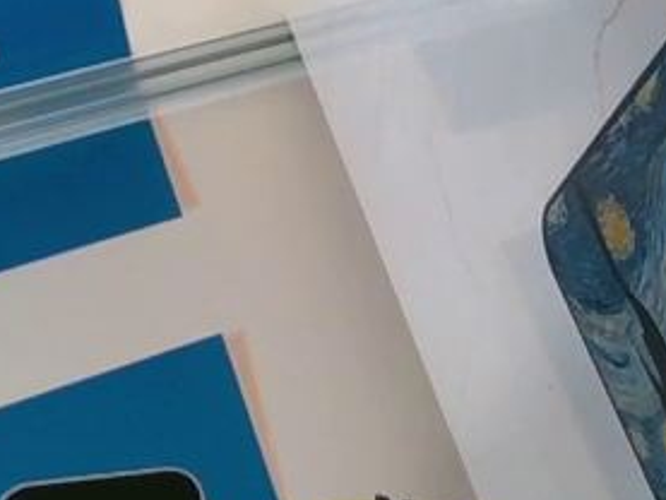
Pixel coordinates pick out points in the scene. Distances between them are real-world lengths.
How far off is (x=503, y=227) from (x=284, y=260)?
365mm

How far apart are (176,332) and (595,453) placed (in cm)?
42.1

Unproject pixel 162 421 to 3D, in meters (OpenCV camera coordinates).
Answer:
(-0.132, 0.133, 0.746)

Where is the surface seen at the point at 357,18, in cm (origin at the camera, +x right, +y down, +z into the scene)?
(1.6, -14.6, 58.8)

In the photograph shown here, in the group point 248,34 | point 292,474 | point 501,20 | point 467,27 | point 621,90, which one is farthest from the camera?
point 248,34

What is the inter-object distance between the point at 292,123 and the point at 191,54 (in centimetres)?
10.7

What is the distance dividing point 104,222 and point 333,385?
0.235 m

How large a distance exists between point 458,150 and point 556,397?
134mm

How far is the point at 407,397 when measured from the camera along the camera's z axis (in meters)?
0.765

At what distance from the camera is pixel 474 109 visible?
444mm

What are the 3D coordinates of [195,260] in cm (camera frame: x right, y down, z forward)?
(-11.3, 0.8, 79.3)

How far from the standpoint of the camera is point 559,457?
47.8cm

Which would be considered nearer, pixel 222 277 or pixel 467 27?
pixel 467 27

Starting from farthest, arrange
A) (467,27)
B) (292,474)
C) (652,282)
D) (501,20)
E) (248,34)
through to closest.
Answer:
(248,34) > (292,474) > (467,27) > (501,20) > (652,282)

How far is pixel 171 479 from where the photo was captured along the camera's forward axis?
0.206m

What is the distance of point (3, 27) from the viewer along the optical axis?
0.722 metres

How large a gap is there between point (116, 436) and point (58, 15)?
1.073 feet

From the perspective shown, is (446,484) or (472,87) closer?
(472,87)

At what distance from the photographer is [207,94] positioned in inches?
33.07

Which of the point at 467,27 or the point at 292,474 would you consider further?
the point at 292,474

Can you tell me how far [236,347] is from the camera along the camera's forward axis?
0.770 metres

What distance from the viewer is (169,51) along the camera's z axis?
823mm

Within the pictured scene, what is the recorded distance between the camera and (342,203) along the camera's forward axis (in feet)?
2.698
